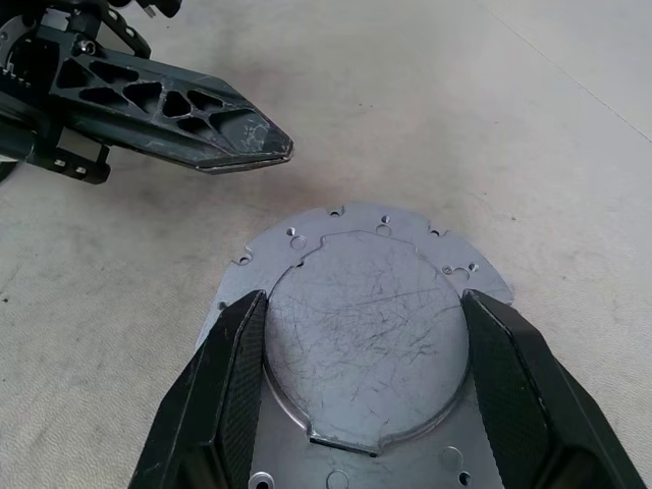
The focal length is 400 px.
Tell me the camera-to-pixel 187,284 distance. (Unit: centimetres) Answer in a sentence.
It's 16.4 cm away.

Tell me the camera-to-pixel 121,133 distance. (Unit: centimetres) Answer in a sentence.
It's 12.4 cm away.

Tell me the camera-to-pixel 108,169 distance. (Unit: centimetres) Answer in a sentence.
It's 15.2 cm away.

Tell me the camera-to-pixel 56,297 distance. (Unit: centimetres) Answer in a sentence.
It's 16.1 cm away.

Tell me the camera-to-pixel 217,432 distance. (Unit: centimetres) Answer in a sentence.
It's 6.3 cm away.

